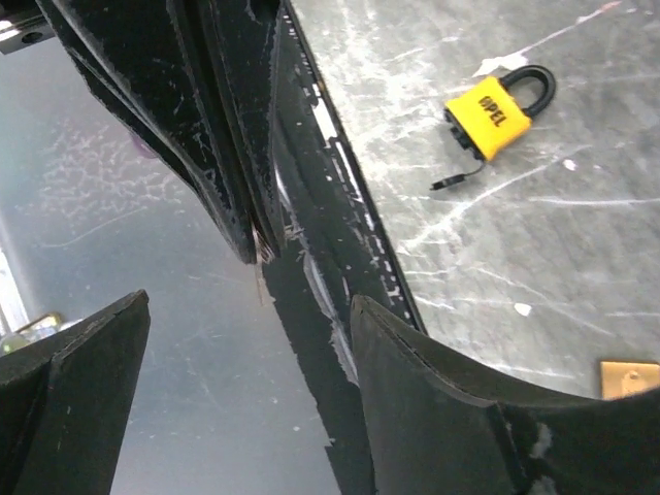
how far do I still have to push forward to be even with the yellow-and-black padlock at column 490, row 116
around 175 millimetres
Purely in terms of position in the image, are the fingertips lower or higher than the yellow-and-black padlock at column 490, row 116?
lower
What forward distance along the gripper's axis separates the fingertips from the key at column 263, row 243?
around 9 millimetres
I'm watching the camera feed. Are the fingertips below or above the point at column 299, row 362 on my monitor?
above
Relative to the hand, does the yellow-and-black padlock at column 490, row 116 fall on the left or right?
right
